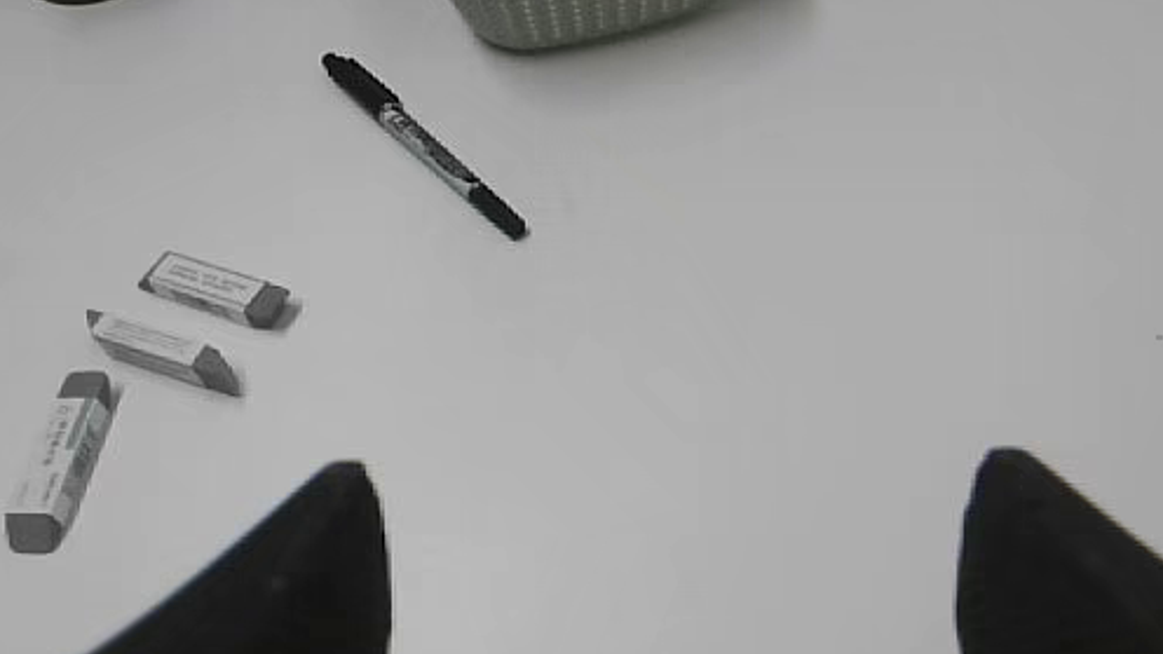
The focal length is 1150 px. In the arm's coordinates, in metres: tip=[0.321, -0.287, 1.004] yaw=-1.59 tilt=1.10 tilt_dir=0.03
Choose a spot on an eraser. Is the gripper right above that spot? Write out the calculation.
Eraser: pixel (240, 298)
Spot straight below the gripper: below the image
Offset right in the image ≈ -0.178 m
Offset up in the image ≈ 0.214 m
Image right, in the arm's axes = (cos(yaw), sin(yaw)) = (cos(-1.59), sin(-1.59)) = (-0.019, -1.000)
Image up, in the arm's axes = (-sin(yaw), cos(yaw)) = (1.000, -0.019)
Move = offset right · image right + offset up · image up = -0.178 · (-0.019, -1.000) + 0.214 · (1.000, -0.019) = (0.217, 0.174) m
Goal = tip + move = (0.321, -0.287) + (0.217, 0.174) = (0.538, -0.113) m
Length of the move = √(0.217² + 0.174²) = 0.278 m
Lined up (within 0.02 m)? 0.278 ≥ 0.02, so no
